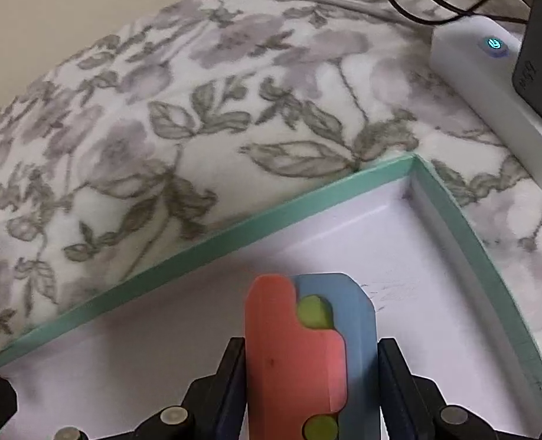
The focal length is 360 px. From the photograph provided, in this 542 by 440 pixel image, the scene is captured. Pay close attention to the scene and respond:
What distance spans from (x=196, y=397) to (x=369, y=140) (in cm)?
15.2

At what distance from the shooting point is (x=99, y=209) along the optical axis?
0.217 meters

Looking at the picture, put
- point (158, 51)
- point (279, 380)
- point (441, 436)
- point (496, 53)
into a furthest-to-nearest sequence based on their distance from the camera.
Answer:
point (158, 51)
point (496, 53)
point (279, 380)
point (441, 436)

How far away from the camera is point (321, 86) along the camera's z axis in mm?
211

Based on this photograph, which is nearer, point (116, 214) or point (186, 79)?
point (116, 214)

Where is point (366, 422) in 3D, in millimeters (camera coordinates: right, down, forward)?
(27, 58, 90)

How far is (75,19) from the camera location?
330mm

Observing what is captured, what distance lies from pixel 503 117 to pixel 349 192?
96mm

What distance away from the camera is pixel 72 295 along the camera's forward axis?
0.652 feet

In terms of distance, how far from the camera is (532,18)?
4.10 inches

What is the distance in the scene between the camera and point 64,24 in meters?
0.330

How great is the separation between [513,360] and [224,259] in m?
0.130

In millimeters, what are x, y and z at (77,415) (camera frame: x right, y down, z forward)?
(-112, 104, 160)

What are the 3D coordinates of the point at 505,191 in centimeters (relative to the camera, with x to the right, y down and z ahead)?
(11.4, -1.6, 15.1)

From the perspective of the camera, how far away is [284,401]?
0.094m

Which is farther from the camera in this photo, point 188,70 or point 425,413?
point 188,70

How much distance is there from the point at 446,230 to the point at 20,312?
0.270 metres

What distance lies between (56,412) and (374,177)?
0.706 feet

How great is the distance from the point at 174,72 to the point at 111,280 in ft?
0.546

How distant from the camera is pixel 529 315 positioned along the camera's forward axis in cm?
12.3

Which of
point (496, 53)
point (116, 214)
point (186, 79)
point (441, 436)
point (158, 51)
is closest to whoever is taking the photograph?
point (441, 436)

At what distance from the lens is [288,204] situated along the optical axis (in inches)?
5.75
